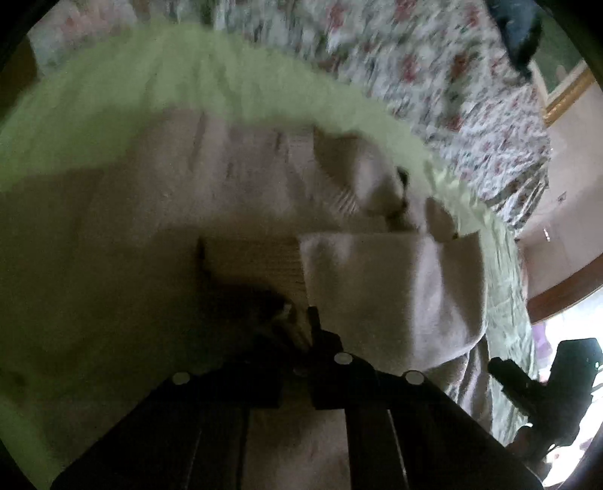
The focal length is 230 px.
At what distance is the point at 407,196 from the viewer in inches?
9.59

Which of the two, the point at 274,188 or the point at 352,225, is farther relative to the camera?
the point at 352,225

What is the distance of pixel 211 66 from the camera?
0.178 meters

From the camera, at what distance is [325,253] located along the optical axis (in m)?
0.156

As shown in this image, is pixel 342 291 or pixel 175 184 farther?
pixel 342 291

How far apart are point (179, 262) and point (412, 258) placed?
0.173 m

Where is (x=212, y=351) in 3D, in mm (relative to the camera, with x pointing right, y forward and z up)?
(-45, 111, -53)

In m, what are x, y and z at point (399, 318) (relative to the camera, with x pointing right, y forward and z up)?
(0.075, 0.157, -0.049)

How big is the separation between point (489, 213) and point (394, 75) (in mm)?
503

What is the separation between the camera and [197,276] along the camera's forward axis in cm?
12.1

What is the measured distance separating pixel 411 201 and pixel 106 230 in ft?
0.943

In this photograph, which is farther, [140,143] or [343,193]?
[343,193]

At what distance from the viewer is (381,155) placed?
229mm

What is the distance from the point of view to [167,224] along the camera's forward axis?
119mm

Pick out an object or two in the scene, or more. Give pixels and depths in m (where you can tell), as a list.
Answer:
- beige knit sweater (132,245): 0.106 m
- light green sheet (151,83): 0.138 m
- floral quilt (433,64)

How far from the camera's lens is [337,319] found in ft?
0.476

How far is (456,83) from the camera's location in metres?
0.254

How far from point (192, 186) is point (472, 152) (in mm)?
568
